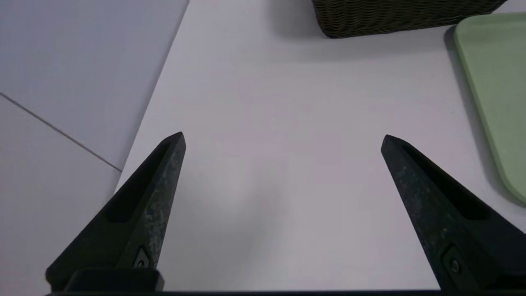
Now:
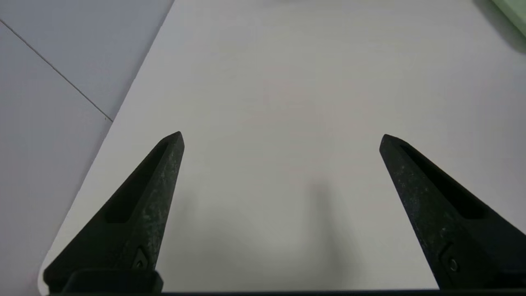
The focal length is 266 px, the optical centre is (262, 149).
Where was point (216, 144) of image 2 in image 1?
[222, 227]
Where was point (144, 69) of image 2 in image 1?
[149, 111]
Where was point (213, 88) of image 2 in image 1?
[220, 157]
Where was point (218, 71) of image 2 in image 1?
[225, 136]
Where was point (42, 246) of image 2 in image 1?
out of view
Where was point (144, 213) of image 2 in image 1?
on the gripper
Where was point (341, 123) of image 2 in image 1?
[335, 229]
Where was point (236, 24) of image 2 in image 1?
[245, 76]
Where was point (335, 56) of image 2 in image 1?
[337, 148]
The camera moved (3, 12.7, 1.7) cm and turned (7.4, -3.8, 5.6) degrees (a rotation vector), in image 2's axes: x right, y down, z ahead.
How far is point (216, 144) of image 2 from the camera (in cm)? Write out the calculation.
In image 1: (222, 227)
Lens distortion: small
Without the rotation = (222, 227) rotated by (-7.4, 3.8, -5.6) degrees = (248, 268)
Shift in y = 268 − 144 = 124 px
Pixels from centre = 268 − 149 = 119 px
Depth = (focal length × move down − pixels from centre × move ahead) / shift = (266 × 12.7 − 119 × 1.7) / 124 = (3378.2 − 202.3) / 124 = 3175.9 / 124 = 25.6 cm
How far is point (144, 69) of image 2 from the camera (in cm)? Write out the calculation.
In image 1: (149, 111)
Lens distortion: small
Without the rotation = (149, 111) rotated by (-7.4, 3.8, -5.6) degrees = (169, 156)
Shift in y = 156 − 69 = 87 px
Pixels from centre = 156 − 149 = 7 px
Depth = (focal length × move down − pixels from centre × move ahead) / shift = (266 × 12.7 − 7 × 1.7) / 87 = (3378.2 − 11.9) / 87 = 3366.3 / 87 = 38.7 cm
